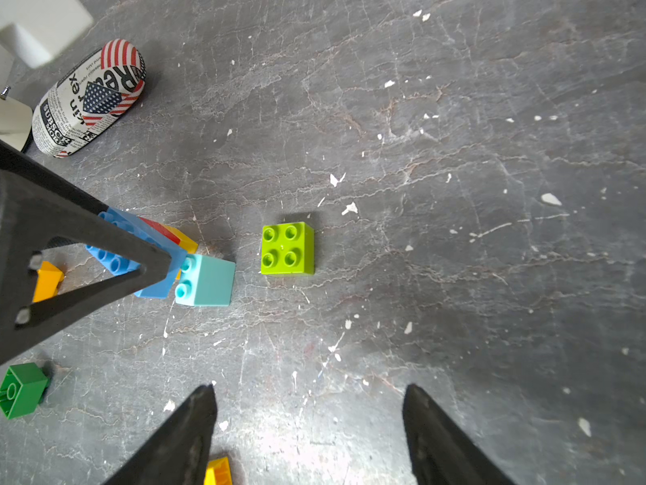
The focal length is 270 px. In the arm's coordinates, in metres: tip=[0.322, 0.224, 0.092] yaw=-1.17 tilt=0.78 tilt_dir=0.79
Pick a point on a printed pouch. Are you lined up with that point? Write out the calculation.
Printed pouch: pixel (87, 99)
Going straight down, the gripper lands at: (358, 363)
Error right in the image ≈ -0.260 m
Error up in the image ≈ 0.221 m
Image right, in the arm's axes = (cos(yaw), sin(yaw)) = (cos(-1.17), sin(-1.17)) = (0.390, -0.921)
Image up, in the arm's axes = (-sin(yaw), cos(yaw)) = (0.921, 0.390)
Move = error right × image right + error up × image up = -0.260 × (0.390, -0.921) + 0.221 × (0.921, 0.390) = (0.102, 0.326) m
Goal = tip + move = (0.322, 0.224) + (0.102, 0.326) = (0.424, 0.550) m
Length of the move = √(0.102² + 0.326²) = 0.342 m
Lined up (within 0.02 m)? 0.342 ≥ 0.02, so no
